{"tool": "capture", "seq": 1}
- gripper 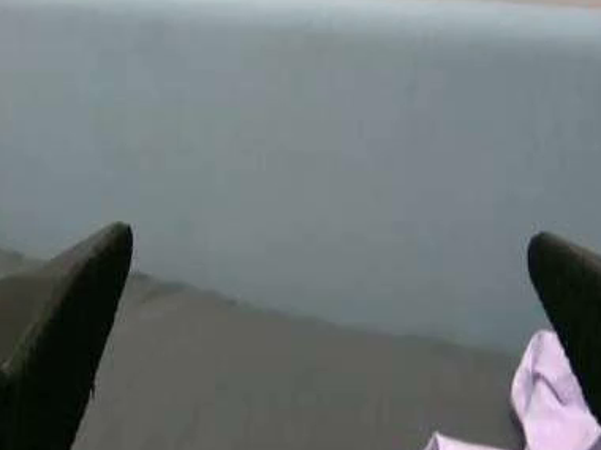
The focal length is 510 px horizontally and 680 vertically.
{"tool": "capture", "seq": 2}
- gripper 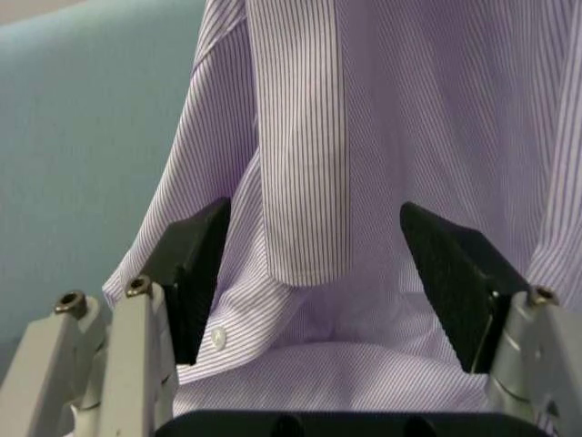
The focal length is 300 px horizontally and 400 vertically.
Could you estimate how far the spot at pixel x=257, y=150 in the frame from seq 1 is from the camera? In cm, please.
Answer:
78.6 centimetres.
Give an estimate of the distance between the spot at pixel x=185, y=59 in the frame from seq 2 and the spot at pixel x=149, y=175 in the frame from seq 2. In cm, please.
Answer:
16.4 centimetres.
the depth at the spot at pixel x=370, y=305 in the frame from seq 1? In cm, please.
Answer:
80.6 centimetres.
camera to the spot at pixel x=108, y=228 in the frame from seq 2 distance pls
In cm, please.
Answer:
53.6 centimetres.
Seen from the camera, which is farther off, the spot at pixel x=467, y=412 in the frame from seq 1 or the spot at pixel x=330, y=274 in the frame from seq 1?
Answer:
The spot at pixel x=330, y=274 in the frame from seq 1.
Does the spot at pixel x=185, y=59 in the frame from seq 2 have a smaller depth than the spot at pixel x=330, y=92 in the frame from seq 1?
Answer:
Yep.
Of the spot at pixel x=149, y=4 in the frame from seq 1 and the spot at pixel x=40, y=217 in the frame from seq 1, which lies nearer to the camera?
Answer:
The spot at pixel x=149, y=4 in the frame from seq 1.
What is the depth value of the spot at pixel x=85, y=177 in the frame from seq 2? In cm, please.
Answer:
50.5 centimetres.
